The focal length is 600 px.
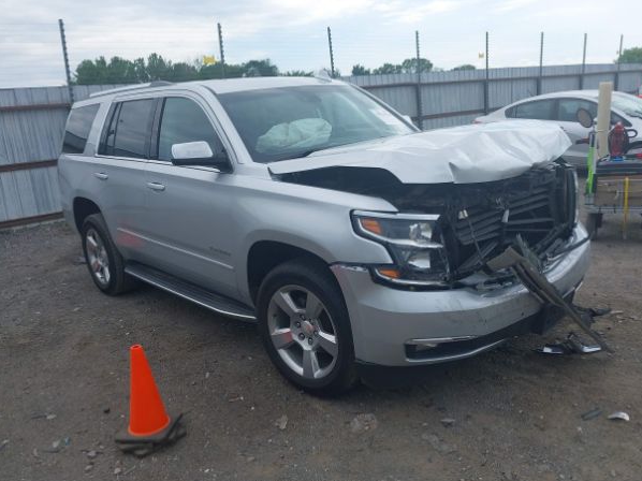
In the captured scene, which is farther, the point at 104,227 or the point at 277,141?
the point at 104,227

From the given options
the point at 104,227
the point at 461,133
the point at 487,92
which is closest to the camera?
the point at 461,133

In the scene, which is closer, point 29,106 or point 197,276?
point 197,276

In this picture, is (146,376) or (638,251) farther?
(638,251)

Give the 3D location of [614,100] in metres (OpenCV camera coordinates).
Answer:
(5.19, -2.48, 10.63)

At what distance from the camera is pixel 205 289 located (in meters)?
4.57

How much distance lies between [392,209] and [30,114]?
331 inches

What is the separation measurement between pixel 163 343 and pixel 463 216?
266cm

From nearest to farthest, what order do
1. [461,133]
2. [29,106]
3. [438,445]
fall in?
[438,445] → [461,133] → [29,106]

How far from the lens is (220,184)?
4002 millimetres

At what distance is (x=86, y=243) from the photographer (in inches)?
240

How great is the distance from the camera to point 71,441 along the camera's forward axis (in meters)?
3.45

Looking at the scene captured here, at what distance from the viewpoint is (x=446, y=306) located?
9.91ft

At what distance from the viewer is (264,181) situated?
371cm

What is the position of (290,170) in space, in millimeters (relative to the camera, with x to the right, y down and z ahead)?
(-183, -420, 3601)

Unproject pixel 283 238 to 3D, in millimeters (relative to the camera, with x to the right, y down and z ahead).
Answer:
(-215, -9, 3501)

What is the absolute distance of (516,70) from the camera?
17.6 metres

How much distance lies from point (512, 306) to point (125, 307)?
148 inches

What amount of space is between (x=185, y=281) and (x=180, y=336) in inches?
17.4

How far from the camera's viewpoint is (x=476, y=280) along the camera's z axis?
3.21 meters

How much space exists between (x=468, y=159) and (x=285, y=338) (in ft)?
4.98

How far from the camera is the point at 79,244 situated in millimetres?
8575

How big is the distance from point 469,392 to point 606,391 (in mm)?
775
